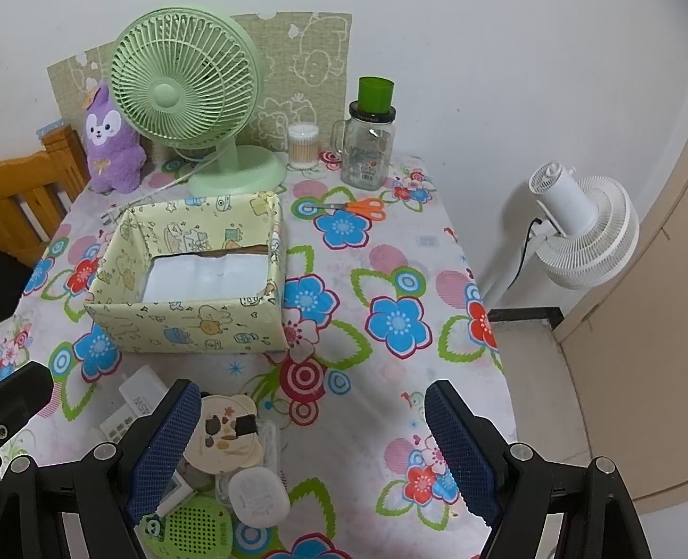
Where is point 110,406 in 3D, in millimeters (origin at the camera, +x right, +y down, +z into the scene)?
(-256, 139, 276)

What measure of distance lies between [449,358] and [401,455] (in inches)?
5.00

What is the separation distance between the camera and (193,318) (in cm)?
26.9

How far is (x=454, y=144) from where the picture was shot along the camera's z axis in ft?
2.11

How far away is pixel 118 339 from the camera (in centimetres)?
29.1

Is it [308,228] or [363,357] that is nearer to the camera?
[363,357]

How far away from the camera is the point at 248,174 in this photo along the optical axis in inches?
20.30

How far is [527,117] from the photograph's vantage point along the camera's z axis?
0.59 m

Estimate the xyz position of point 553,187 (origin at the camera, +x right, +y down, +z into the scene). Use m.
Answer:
(0.418, -0.185, 0.537)

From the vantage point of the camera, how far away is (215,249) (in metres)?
0.42

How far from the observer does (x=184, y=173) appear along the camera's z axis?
0.55 metres

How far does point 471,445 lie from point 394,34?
61.0 centimetres

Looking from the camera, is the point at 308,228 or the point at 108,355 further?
the point at 308,228

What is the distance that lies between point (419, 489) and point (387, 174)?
1.536 ft

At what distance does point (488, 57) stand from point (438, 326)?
526 mm

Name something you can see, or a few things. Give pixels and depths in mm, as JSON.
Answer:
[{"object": "tin", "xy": [224, 435], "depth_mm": 247}, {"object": "box", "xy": [187, 326], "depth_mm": 277}]

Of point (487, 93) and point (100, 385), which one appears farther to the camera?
point (487, 93)

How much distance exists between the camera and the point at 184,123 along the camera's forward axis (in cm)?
34.6
